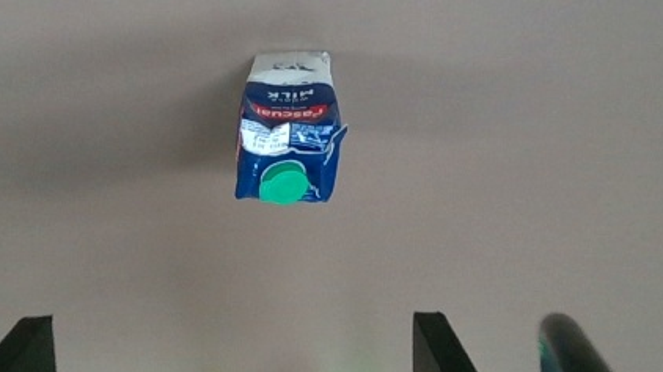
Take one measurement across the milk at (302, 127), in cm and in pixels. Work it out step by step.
True size ~ 7.6 cm
Edge pixels: (238, 125), (346, 130)
Size in the image = sqrt((346 - 238)**2 + (130 - 125)**2) = 108 px
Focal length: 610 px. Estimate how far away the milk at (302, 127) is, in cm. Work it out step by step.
Distance = focal length * true size / size in the image = 610 * 7.6 / 108 = 42.9 cm
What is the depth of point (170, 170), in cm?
63.3
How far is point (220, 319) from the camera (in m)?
0.684
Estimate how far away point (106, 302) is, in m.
0.679
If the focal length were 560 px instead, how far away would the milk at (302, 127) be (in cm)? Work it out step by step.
Distance = focal length * true size / size in the image = 560 * 7.6 / 108 = 39.4 cm
